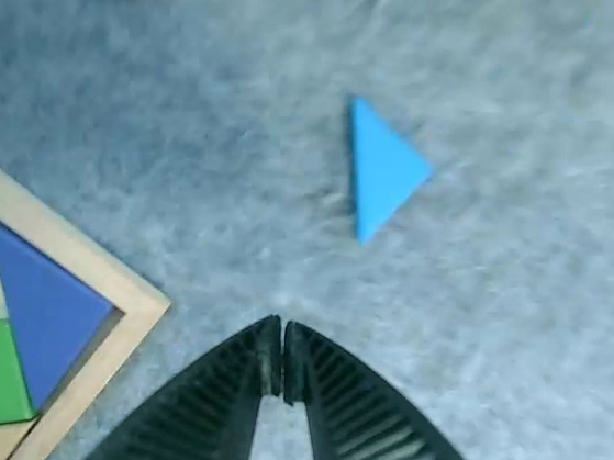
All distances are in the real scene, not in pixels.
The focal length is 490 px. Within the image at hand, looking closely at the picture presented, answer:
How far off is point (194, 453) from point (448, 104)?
0.13m

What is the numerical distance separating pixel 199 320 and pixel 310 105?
84 mm

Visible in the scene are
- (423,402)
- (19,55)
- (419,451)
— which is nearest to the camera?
(419,451)

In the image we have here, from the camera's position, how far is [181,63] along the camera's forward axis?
6.43 inches

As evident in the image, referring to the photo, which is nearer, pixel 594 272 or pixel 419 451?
pixel 419 451

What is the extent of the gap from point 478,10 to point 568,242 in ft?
0.28

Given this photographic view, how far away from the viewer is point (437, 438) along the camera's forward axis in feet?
0.28

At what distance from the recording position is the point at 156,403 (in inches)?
3.62

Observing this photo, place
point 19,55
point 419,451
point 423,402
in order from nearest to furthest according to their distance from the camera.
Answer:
1. point 419,451
2. point 19,55
3. point 423,402

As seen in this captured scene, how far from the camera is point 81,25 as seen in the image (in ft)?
0.53

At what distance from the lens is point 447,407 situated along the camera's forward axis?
0.18m

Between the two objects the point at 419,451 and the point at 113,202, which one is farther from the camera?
the point at 113,202

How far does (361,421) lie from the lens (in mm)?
91

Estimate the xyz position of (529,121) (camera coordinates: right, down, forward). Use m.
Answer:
(0.076, -0.037, 0.168)

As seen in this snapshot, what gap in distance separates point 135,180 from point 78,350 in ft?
0.20

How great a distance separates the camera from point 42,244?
0.16 metres

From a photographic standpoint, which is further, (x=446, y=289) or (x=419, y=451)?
(x=446, y=289)

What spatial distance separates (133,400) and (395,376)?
97 mm

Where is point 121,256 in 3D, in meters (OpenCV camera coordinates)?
(-0.064, 0.009, 0.174)

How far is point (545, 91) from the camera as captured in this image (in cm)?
16.6

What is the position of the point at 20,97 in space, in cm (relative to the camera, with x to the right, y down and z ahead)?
(-9.3, -4.3, 16.5)

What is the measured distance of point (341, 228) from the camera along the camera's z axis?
173 millimetres
